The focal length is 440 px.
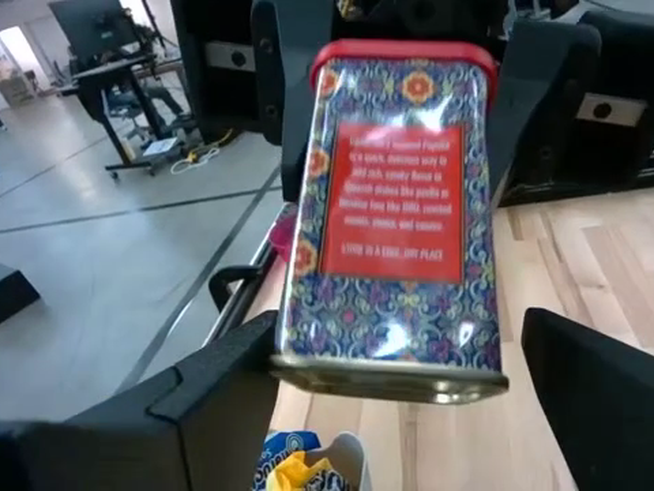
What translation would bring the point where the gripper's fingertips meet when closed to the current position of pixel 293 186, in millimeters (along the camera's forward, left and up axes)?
(8, 28, 36)

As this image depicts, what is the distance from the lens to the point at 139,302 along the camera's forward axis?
236.2cm

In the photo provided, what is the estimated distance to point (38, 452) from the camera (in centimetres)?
3.9

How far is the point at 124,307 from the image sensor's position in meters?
2.365

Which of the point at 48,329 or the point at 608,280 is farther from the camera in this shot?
the point at 48,329

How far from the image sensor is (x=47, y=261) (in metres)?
3.124

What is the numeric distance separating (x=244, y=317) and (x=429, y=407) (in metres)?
0.290

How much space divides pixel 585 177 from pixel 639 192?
0.536m

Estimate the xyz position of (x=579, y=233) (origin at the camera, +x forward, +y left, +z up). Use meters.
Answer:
(0.547, -0.329, 0.015)

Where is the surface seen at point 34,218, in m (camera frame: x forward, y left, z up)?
(3.932, 2.460, 0.223)

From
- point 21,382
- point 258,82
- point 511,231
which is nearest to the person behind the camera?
point 258,82

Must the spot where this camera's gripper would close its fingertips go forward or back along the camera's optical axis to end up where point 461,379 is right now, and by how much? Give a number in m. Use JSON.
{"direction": "back", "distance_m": 0.030}

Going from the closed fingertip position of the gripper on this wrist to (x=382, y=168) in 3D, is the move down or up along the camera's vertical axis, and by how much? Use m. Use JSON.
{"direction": "up", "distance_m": 0.037}

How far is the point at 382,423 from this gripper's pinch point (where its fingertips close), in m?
0.328

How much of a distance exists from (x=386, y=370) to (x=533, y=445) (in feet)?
1.095

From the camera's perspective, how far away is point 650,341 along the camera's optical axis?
38.5 cm

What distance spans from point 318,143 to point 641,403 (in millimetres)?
77

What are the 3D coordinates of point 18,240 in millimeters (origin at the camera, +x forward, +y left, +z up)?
(3588, 2366, 35)

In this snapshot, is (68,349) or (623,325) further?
(68,349)

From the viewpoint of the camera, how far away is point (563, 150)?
0.548 ft

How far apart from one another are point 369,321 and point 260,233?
259.5cm

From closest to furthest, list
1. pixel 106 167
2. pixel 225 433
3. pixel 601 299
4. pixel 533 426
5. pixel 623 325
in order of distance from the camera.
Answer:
pixel 225 433 → pixel 533 426 → pixel 623 325 → pixel 601 299 → pixel 106 167

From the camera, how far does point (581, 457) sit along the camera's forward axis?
0.259ft

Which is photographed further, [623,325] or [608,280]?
[608,280]

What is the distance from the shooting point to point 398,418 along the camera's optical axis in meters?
0.400

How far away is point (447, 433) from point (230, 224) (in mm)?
2610

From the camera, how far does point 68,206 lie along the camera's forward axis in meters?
3.998
